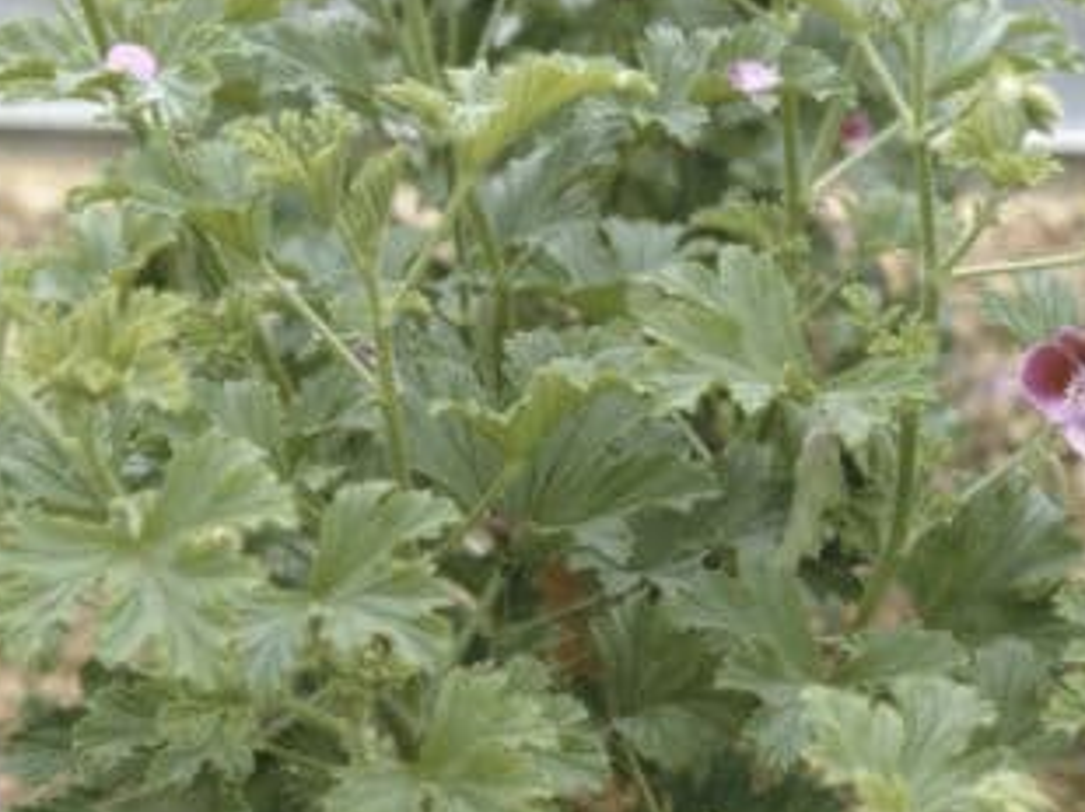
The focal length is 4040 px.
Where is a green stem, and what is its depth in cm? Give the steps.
Position in the image: (894, 519)
Edge pixels: (866, 624), (918, 411)
Size in pixels = √((918 − 866)² + (624 − 411)²) = 219 px
Real size ≈ 8.5 cm
Distance = focal length × real size / size in pixels = 4040 × 8.5 / 219 = 156.8 cm
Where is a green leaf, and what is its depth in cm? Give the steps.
Position in the image: (152, 561)
Edge pixels: (8, 628), (285, 502)
Size in pixels = √((285 − 8)² + (628 − 502)²) = 304 px
Real size ≈ 10.4 cm
Distance = focal length × real size / size in pixels = 4040 × 10.4 / 304 = 138.2 cm
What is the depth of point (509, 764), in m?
1.432
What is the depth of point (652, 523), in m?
1.600
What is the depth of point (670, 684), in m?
1.592
